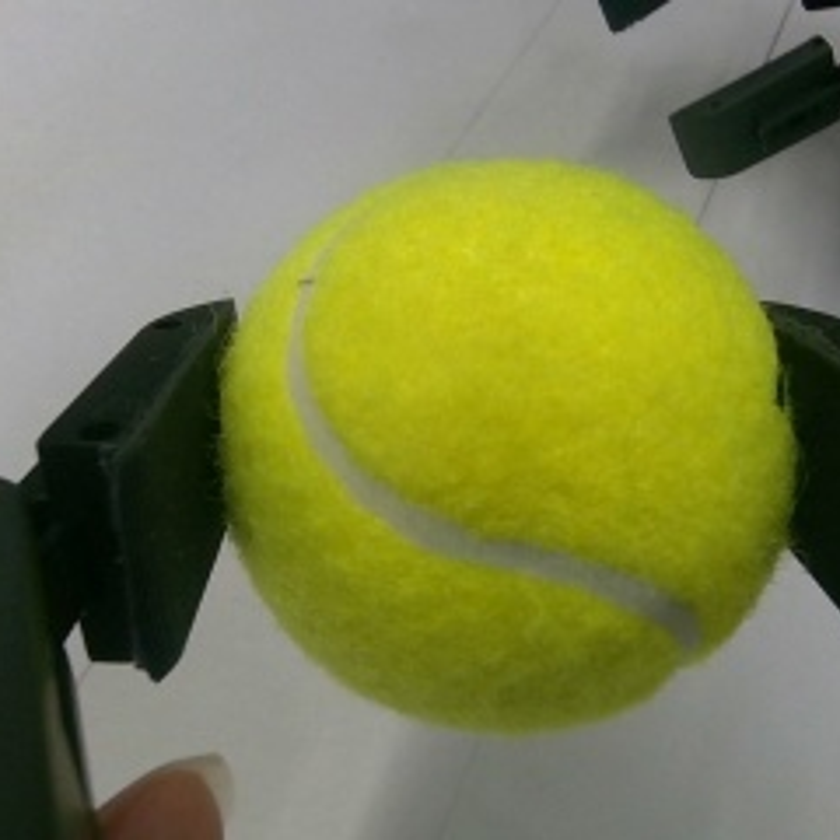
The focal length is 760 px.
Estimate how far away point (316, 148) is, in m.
0.28
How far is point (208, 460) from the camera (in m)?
0.10
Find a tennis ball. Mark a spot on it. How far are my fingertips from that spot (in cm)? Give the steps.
Where the fingertips would meet: pixel (478, 387), depth ≈ 10.8 cm
Tennis ball: pixel (509, 442), depth ≈ 7.9 cm
Ahead = object depth − fingertip depth = 7.9 − 10.8 = -2.9 cm
Right of the fingertips ≈ 0.2 cm
Down from the fingertips ≈ 0.7 cm
Distance = √(ahead² + right² + down²) = √((-2.9)² + 0.2² + 0.7²) = 3.0 cm
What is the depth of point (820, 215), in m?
0.28
